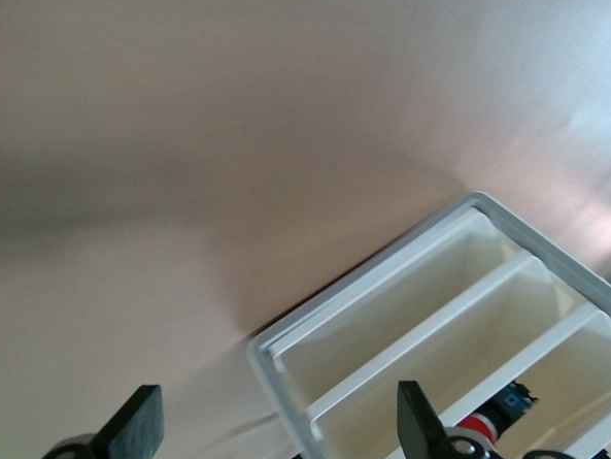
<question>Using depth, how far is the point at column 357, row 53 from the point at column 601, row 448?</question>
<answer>325 mm</answer>
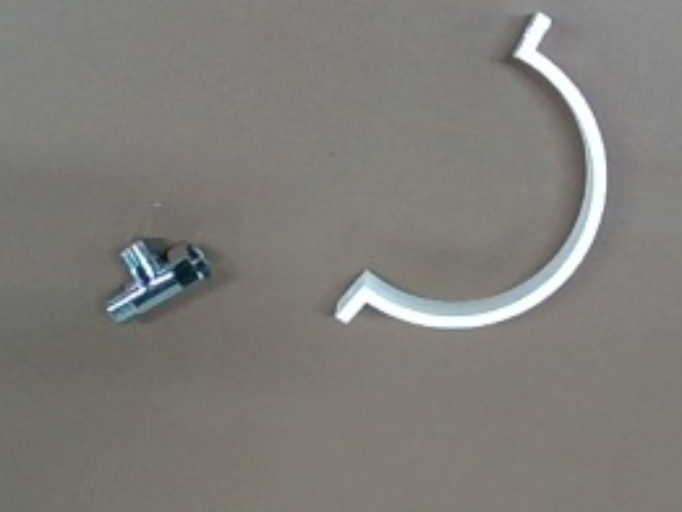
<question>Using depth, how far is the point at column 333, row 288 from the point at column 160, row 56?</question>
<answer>157 mm</answer>
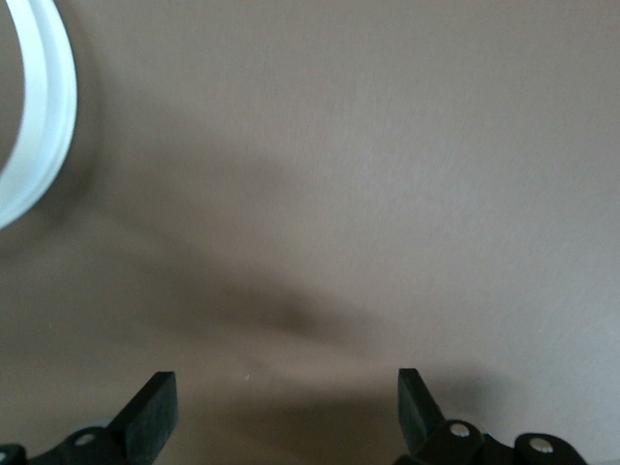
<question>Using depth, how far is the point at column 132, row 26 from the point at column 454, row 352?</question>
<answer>233 mm</answer>
